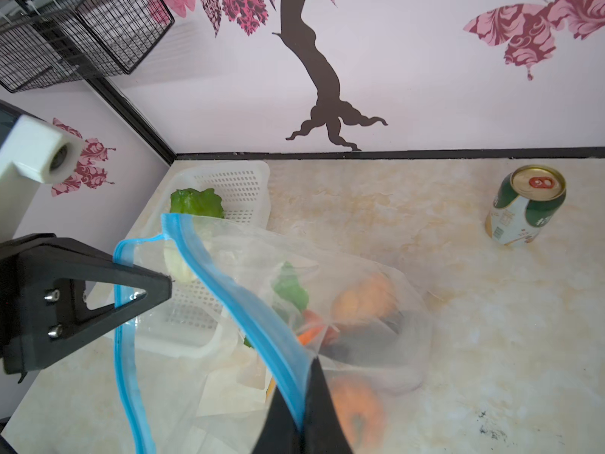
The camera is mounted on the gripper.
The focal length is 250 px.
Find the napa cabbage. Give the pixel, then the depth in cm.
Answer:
(196, 202), 51.4 cm
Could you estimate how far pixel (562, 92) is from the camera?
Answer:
41.0 cm.
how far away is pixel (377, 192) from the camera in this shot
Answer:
52.5 cm.
